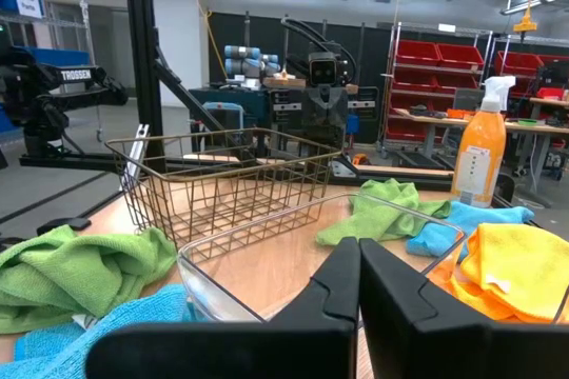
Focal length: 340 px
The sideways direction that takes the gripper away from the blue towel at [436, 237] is left.
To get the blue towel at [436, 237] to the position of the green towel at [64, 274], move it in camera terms 38.5 cm left, 0.1 cm down and 22.6 cm back.
